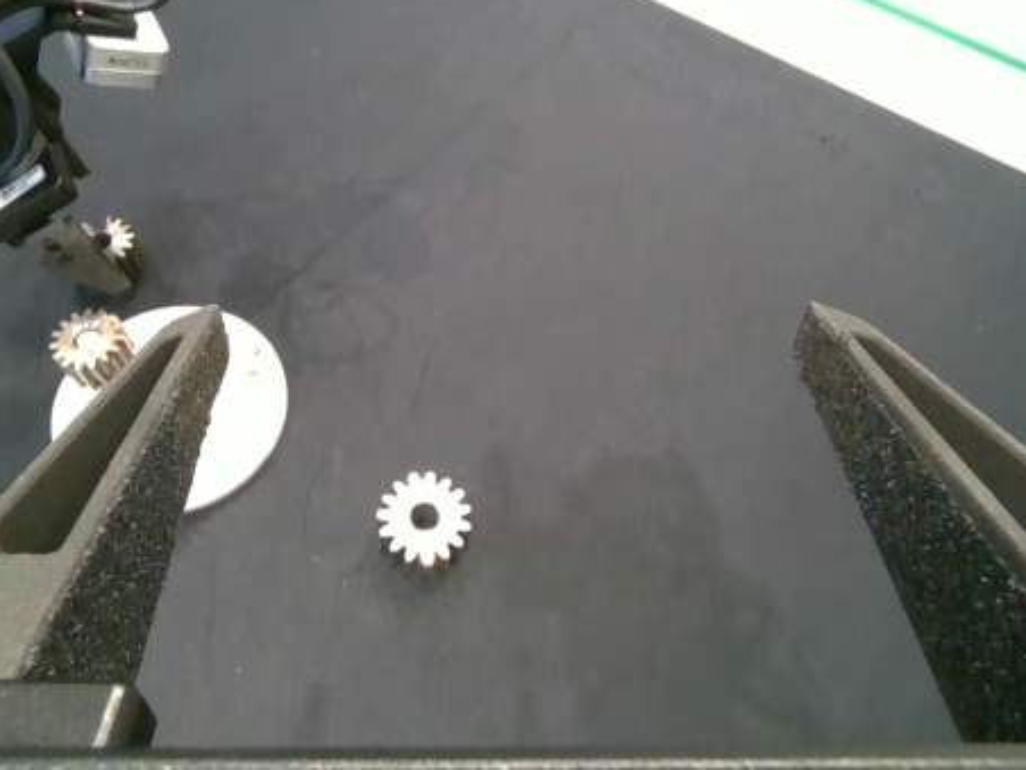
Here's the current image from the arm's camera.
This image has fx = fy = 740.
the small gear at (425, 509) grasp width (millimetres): 48
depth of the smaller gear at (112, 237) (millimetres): 481
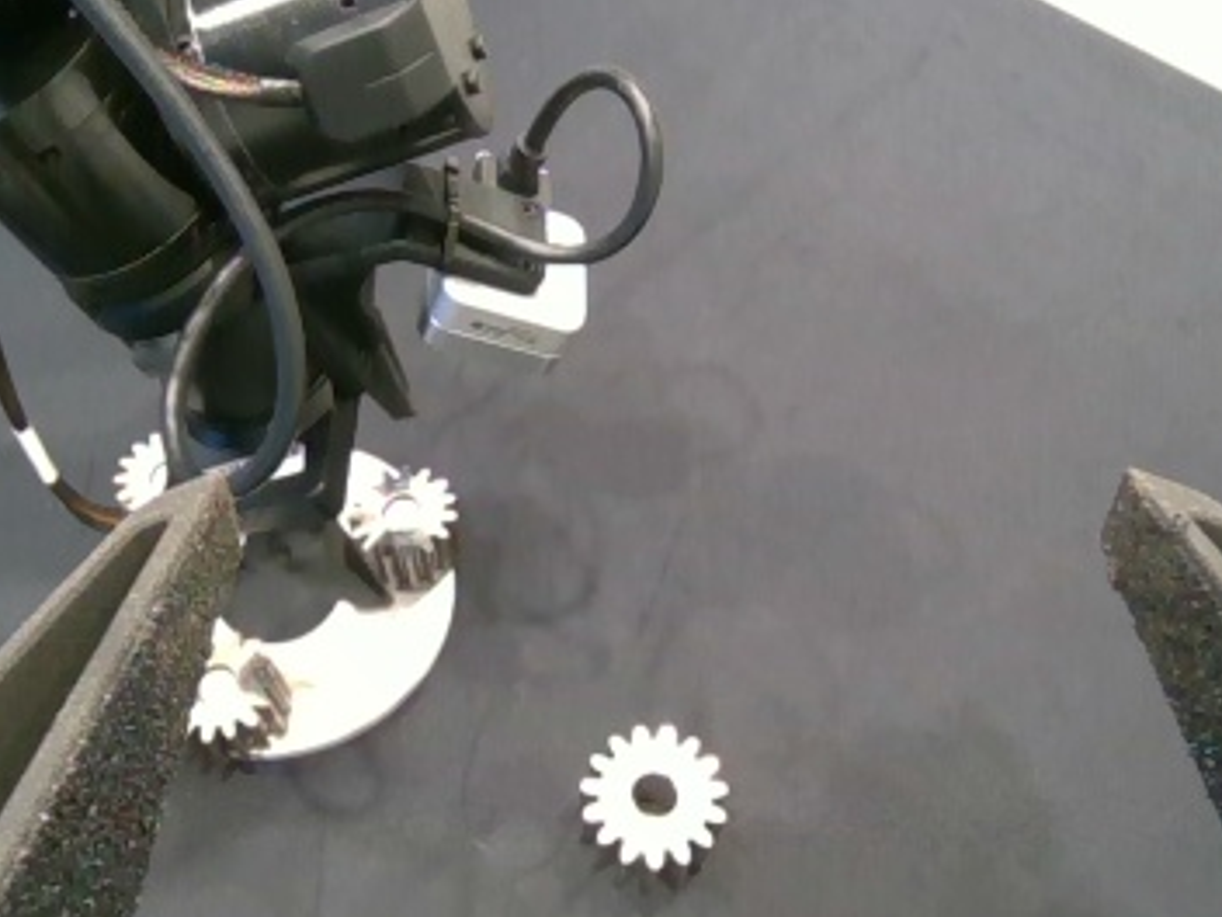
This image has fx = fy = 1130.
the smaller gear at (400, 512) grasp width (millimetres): 40
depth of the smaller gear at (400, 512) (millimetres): 442
